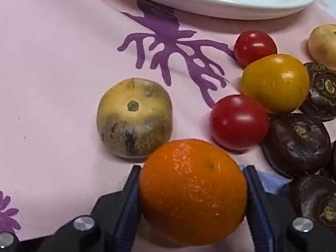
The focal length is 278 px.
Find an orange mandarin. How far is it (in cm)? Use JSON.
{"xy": [192, 188], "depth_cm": 9.1}
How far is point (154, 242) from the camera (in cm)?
11.5
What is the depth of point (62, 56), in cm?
17.0
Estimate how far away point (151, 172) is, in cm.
9.7
